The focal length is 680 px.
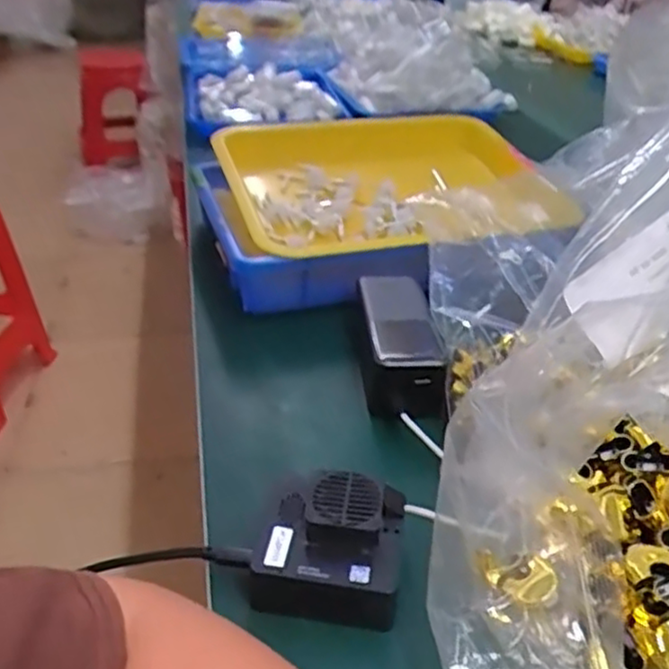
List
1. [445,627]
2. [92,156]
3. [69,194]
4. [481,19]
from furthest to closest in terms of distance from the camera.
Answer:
[92,156], [69,194], [481,19], [445,627]

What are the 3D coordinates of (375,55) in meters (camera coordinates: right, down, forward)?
(0.069, -0.470, 1.153)

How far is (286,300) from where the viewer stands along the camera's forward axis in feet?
1.999

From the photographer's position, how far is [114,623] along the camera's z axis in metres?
0.270

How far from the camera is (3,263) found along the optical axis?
1.579 m

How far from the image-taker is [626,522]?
1.217ft

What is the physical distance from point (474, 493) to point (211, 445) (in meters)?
0.191

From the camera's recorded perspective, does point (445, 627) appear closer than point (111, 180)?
Yes

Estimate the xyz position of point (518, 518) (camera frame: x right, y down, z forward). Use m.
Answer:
(0.100, 0.100, 0.374)

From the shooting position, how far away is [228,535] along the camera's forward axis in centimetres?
40.4

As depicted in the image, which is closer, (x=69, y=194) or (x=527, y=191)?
(x=527, y=191)

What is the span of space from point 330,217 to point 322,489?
33.7 cm

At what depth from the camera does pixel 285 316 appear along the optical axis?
61.9 cm

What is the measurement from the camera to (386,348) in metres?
0.499

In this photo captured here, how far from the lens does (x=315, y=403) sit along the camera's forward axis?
0.519 m

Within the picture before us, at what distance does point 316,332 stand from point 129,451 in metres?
0.961

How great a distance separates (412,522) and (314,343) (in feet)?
0.749

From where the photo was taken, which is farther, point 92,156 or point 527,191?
point 92,156

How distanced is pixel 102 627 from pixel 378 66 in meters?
1.045

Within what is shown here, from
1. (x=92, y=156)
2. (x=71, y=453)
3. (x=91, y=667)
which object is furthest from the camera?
(x=92, y=156)

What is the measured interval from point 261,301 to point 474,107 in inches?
25.03

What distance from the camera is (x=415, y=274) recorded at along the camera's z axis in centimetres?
58.9

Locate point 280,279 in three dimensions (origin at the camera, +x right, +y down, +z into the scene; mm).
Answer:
(-46, -47, 585)
